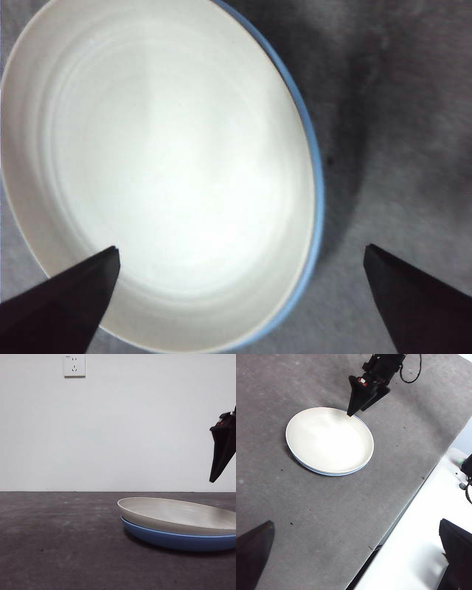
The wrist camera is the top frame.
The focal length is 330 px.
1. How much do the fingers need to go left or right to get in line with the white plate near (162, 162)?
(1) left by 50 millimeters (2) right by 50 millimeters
1
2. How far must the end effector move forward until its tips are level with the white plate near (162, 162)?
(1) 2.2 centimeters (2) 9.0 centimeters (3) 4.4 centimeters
2
